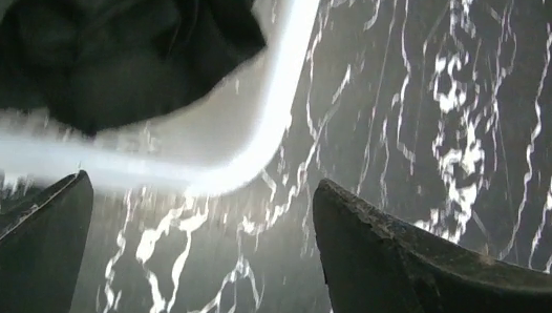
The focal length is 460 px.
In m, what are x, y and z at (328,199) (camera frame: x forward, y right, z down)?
(0.135, 0.015, 0.012)

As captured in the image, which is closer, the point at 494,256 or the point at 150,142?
the point at 150,142

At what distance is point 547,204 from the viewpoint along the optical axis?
0.434m

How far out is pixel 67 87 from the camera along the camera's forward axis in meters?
0.188

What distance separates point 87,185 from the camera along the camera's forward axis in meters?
0.139

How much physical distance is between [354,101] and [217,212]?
129 millimetres

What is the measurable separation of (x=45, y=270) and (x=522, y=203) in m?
0.414

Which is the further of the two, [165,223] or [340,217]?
[165,223]

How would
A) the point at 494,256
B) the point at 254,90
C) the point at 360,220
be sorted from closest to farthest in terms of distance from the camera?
the point at 360,220 → the point at 254,90 → the point at 494,256

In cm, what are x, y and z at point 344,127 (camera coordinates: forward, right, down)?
(34.5, 4.9, -2.2)

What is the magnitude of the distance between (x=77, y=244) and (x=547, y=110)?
407 millimetres

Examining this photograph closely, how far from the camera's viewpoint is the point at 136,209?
0.297 meters

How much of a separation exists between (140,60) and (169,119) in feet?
0.171

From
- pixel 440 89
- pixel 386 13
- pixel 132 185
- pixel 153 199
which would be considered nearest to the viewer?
pixel 132 185

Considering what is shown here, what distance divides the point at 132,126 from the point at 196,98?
0.106 feet

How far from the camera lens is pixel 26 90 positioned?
0.571 ft

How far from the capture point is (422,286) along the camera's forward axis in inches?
3.18

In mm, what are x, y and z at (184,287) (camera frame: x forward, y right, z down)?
(321, -66, 93)

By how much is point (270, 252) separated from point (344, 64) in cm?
14.7

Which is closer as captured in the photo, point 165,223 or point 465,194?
point 165,223

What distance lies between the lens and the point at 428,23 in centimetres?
35.5

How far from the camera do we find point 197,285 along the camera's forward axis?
0.324m

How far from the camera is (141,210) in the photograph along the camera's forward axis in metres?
0.299
